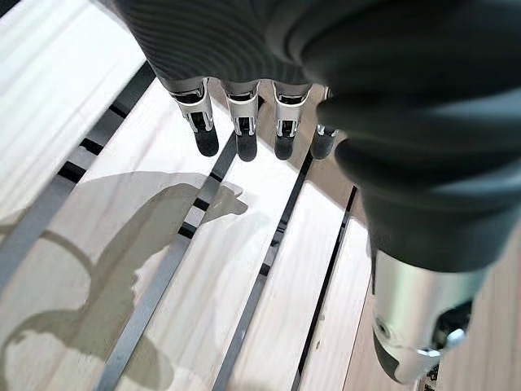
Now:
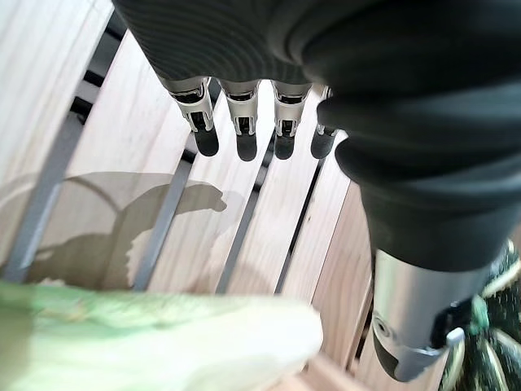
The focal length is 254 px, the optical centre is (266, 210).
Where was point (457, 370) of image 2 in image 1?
out of view
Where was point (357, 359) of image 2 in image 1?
out of view
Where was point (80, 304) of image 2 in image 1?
out of view
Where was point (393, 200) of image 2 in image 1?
on the gripper
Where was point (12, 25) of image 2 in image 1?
out of view
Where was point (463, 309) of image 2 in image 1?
on the gripper
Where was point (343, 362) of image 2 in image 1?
out of view
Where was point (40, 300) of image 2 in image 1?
out of view
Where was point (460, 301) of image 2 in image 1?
on the gripper
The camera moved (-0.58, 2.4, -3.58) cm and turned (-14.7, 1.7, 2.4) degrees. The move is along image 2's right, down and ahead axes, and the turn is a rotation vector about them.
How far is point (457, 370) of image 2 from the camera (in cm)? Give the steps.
Match in image 1: out of view, so can't triangulate
Depth ≈ 28.4 cm
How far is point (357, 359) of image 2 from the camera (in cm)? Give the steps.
Match in image 1: out of view, so can't triangulate
Depth ≈ 28.6 cm
